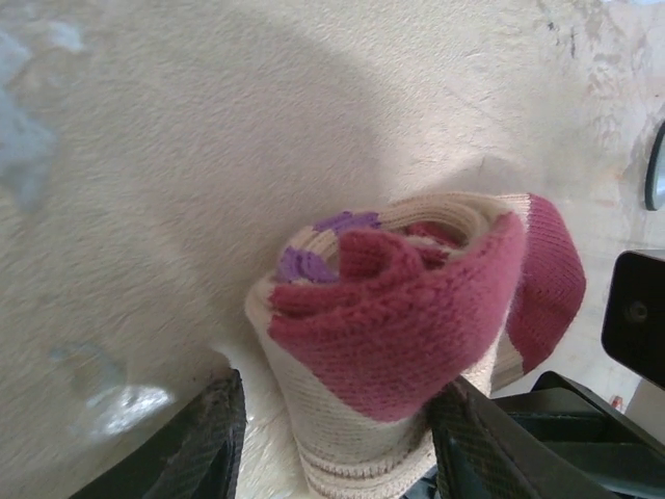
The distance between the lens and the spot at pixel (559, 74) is eighteen centimetres.
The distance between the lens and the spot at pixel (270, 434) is eleven centimetres.
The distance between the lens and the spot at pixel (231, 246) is nine centimetres.
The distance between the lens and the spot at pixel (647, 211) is thirty-four centimetres.
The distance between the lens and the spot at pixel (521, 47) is fifteen centimetres.
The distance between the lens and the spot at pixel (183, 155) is eight centimetres.
